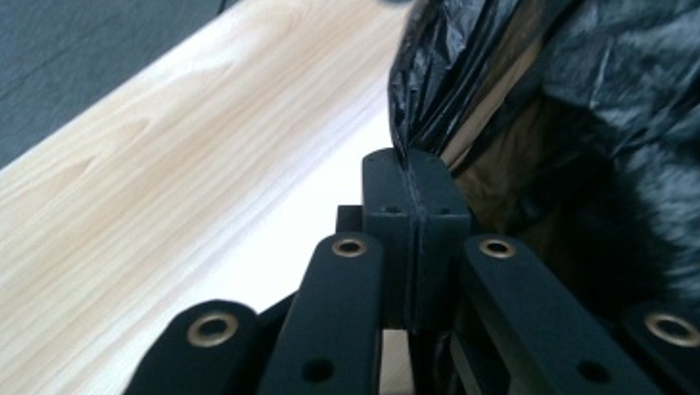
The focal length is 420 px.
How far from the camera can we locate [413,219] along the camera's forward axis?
88 millimetres

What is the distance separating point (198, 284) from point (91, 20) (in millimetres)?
1118

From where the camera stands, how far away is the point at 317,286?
69mm

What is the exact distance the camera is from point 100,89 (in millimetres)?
1056

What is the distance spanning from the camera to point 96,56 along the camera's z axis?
1.084 m

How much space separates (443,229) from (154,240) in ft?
0.952

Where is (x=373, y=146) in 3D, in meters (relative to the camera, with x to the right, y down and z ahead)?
(0.020, -0.043, 0.350)

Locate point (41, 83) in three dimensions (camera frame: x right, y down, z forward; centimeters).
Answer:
(-76.1, -28.2, 105.7)

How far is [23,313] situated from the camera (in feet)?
0.999

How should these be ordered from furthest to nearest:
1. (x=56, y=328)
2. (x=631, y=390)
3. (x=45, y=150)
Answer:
(x=45, y=150) → (x=56, y=328) → (x=631, y=390)

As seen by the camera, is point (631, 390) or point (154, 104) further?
point (154, 104)

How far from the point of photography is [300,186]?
33.8 centimetres

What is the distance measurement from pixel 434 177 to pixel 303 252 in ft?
0.749

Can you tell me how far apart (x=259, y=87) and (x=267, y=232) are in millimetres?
130

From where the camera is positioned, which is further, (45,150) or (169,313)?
(45,150)

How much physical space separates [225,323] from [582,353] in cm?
5.0

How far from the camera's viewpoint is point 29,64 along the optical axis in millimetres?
1071

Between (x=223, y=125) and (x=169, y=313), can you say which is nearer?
(x=169, y=313)

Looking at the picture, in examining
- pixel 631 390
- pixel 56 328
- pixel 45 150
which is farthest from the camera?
pixel 45 150

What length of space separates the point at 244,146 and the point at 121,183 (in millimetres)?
98

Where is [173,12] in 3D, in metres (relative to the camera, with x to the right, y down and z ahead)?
(-0.474, -0.499, 1.133)

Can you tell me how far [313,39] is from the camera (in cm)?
38.0

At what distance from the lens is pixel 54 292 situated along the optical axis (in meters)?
0.309
